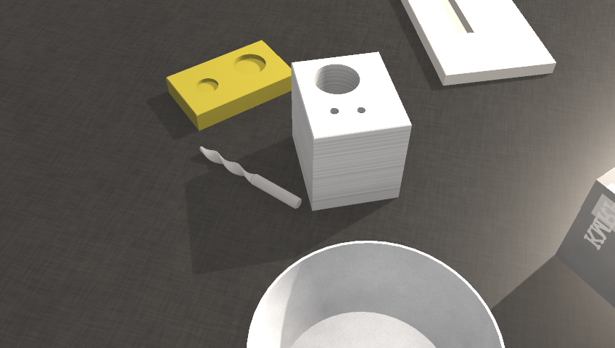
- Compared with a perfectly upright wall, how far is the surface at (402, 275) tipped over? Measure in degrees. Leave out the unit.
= 9
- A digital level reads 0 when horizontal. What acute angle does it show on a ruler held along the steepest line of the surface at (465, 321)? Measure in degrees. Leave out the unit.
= 81
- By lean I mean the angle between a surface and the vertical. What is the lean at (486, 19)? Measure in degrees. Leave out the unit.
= 90
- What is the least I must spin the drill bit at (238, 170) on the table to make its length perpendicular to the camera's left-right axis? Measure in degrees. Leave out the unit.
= 55
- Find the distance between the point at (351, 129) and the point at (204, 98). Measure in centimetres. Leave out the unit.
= 13.2
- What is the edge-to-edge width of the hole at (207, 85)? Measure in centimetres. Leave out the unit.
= 1.6
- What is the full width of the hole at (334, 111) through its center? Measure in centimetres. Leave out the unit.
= 0.5
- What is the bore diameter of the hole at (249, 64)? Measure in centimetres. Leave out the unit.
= 2.4
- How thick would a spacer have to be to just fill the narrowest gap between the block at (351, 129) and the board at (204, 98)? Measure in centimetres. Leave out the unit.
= 3.9
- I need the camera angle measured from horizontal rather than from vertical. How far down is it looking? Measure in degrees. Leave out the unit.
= 49
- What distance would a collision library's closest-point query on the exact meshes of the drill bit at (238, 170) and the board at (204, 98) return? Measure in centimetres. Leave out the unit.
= 2.0
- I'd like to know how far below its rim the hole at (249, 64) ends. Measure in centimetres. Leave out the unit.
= 0.4
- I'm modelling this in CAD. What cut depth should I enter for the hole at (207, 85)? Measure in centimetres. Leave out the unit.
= 0.3
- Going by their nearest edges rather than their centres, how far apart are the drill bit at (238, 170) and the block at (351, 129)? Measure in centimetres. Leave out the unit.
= 0.5
